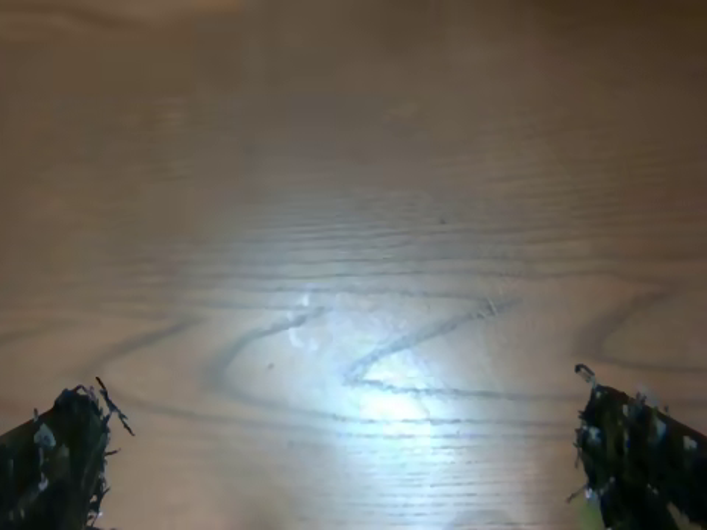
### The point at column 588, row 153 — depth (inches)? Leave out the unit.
10.1

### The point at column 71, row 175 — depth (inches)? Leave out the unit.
11.4

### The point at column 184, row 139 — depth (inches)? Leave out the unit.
10.9

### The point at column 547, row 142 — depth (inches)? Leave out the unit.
10.2

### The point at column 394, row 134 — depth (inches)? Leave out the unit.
10.4

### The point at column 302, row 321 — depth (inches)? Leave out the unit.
11.8

